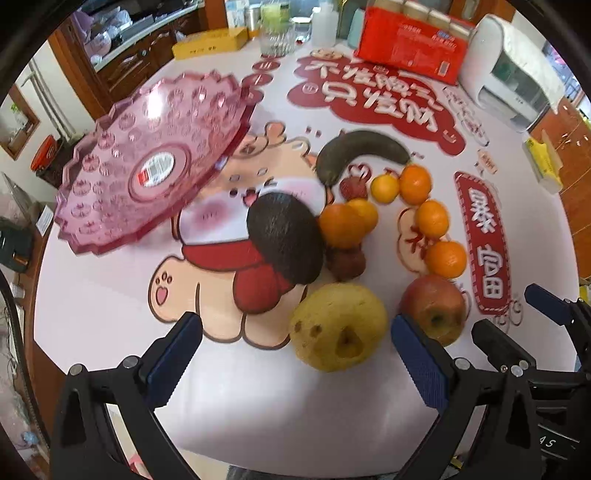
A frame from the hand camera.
To get the red apple near (431, 300) over to the pink bowl near (146, 159), would it have to move closer to the camera or farther from the camera?
=> Farther.
Tell me whether the dark avocado near (284, 230) has to head closer to the camera or farther from the camera to reach the pink bowl near (146, 159).
=> Farther.
Is the dark avocado near (284, 230) narrow enough to fit between gripper fingers that open to 4 inches?
=> Yes.
To get to the pink bowl near (146, 159) in this view, which way must the dark avocado near (284, 230) slide, left or right?
=> Left.
Moving the pink bowl near (146, 159) horizontally to reach the red apple near (431, 300): right or left?
=> Right.
Is the red apple near (431, 300) down or up from the pink bowl near (146, 159), going by the image?
=> Down.
